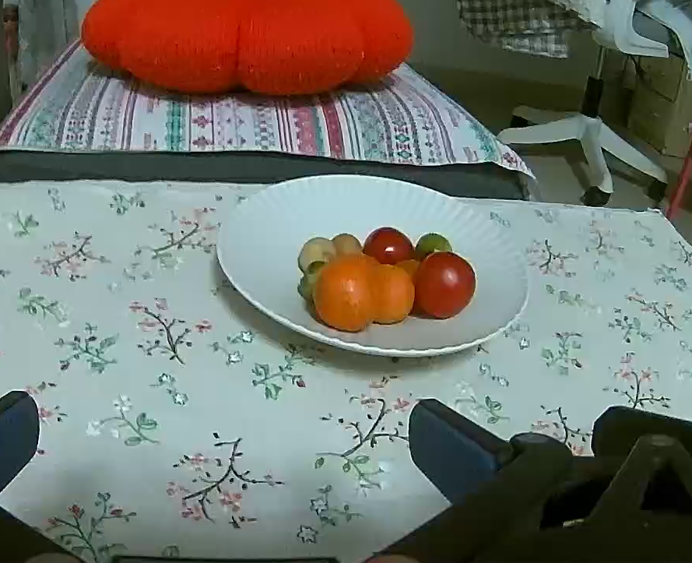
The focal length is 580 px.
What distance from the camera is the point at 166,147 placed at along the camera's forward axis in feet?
1.598

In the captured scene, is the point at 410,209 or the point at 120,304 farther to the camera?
the point at 410,209

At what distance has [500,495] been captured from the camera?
80mm

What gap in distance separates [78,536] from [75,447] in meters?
0.054

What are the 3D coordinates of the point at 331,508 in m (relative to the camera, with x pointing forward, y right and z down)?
(0.267, -0.004, 0.109)

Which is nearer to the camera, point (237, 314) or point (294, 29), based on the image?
point (237, 314)

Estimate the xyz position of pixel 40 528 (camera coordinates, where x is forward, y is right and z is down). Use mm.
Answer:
(221, -134, 115)

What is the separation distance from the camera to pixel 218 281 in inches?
15.61

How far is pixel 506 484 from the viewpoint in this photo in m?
0.083

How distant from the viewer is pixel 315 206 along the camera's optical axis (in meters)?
0.451

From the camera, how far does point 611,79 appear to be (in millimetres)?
2066

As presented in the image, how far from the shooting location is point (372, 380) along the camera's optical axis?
34.5cm

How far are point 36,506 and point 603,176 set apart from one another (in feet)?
4.720

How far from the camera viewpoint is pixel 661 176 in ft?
4.901

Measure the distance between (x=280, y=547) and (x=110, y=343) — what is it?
16.5 cm

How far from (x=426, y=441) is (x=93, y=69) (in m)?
0.633

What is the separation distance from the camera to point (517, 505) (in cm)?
7.8

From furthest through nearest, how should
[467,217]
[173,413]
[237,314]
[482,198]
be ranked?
1. [482,198]
2. [467,217]
3. [237,314]
4. [173,413]

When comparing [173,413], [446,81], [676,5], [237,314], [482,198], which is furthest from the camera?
[446,81]

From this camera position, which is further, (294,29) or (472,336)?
(294,29)

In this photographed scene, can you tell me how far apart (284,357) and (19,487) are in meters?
0.168

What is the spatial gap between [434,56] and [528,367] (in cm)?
183.2

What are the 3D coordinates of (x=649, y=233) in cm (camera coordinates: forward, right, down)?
(58.8, 34.5, -5.0)
